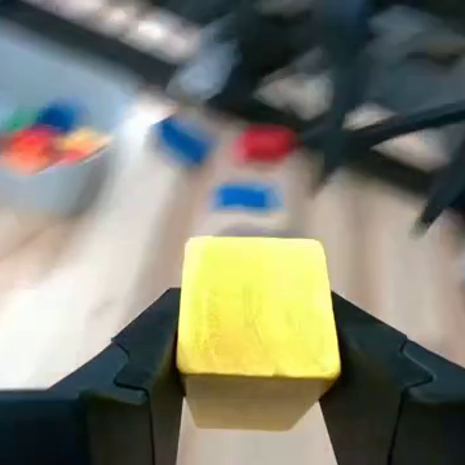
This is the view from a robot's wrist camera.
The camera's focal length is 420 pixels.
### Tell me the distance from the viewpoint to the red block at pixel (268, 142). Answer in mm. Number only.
529

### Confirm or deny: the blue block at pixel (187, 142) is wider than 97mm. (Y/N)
N

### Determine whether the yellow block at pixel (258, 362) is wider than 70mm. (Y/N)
N

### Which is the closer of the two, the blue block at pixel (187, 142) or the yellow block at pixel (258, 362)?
yellow block

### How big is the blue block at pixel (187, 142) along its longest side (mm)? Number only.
67

